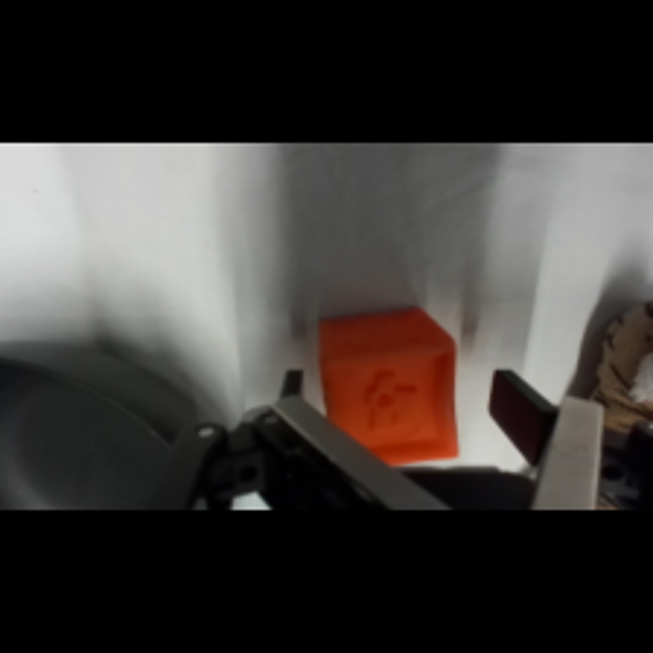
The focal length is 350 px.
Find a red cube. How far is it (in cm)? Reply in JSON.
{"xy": [392, 383], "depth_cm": 14.6}
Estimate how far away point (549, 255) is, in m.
0.18
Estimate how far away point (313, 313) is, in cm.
18.7
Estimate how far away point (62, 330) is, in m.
0.19
